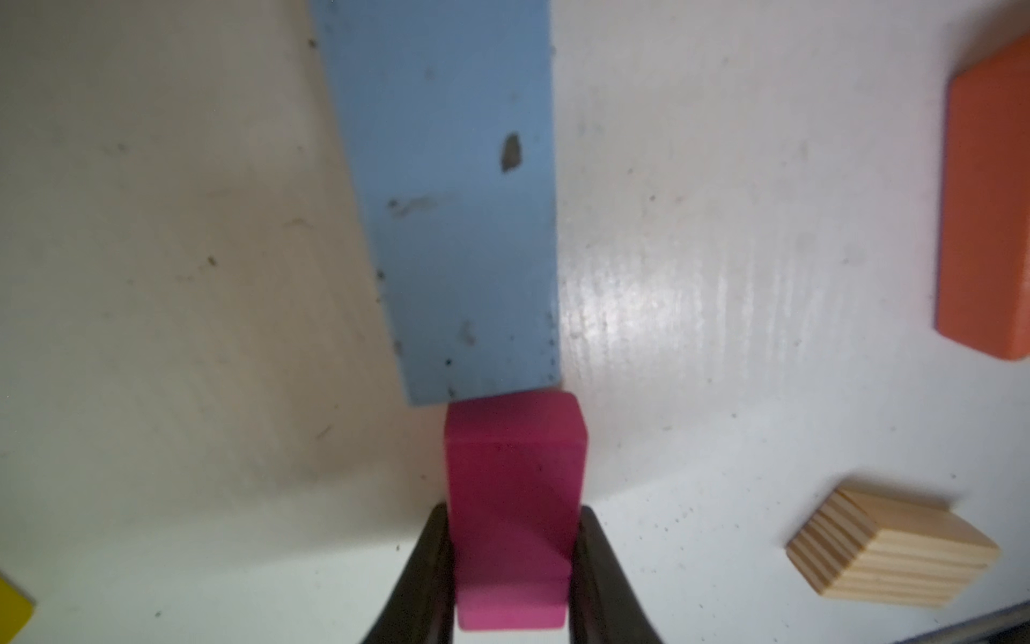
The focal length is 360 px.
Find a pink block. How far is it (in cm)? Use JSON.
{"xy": [516, 437], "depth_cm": 6.9}
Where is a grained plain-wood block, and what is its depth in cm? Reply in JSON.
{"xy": [877, 548], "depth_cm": 10.6}
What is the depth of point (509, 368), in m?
0.063
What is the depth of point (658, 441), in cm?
9.4
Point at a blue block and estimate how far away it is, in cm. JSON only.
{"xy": [459, 240], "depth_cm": 5.3}
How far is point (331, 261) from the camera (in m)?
0.065
